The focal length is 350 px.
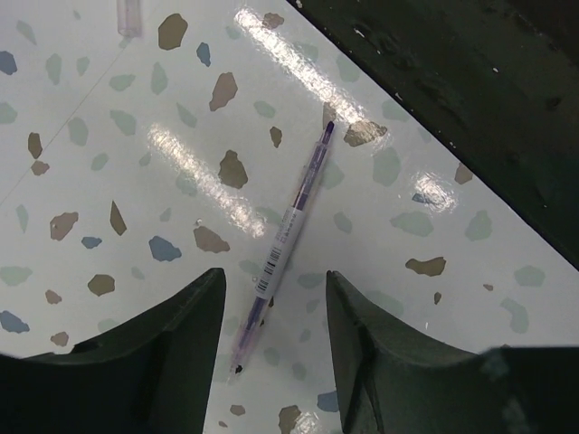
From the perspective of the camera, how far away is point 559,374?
32mm

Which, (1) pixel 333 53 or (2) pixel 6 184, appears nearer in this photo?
(1) pixel 333 53

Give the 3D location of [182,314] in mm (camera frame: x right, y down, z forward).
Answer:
(-30, 25, 95)

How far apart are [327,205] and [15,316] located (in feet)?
0.621

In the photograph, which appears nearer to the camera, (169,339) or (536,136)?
(169,339)

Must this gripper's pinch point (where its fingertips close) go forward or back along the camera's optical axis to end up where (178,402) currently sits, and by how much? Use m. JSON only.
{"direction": "back", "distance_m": 0.064}

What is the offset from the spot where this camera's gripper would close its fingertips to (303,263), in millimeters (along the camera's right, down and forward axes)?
(12, -2, 35)

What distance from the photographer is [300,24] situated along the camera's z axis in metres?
0.174

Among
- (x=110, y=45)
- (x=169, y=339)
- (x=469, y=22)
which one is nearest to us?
(x=169, y=339)

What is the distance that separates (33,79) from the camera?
0.189m

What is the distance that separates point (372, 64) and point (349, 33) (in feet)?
0.062

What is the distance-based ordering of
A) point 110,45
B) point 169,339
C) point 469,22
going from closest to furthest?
point 169,339
point 469,22
point 110,45

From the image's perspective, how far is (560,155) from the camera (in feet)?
0.539

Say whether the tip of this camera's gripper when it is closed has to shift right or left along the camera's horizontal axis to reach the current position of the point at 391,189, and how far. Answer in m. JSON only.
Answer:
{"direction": "right", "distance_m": 0.056}

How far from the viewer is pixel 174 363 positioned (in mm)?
81

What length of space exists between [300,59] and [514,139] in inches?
4.34

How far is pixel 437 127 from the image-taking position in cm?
17.1

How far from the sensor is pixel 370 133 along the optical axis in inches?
6.88

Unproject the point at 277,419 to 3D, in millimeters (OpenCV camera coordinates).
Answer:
(-10, 109, 191)

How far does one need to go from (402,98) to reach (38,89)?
0.193 meters

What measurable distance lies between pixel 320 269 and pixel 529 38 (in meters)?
0.146

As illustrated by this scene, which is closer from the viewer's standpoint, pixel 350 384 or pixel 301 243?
pixel 350 384

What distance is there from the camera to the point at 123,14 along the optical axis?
0.182 meters

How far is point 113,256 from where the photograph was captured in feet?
0.632

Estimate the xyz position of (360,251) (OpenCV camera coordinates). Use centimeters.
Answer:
(3.3, 1.6, 18.0)

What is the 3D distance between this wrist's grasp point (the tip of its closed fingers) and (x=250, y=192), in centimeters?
5.4

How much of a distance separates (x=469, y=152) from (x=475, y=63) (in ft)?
0.135
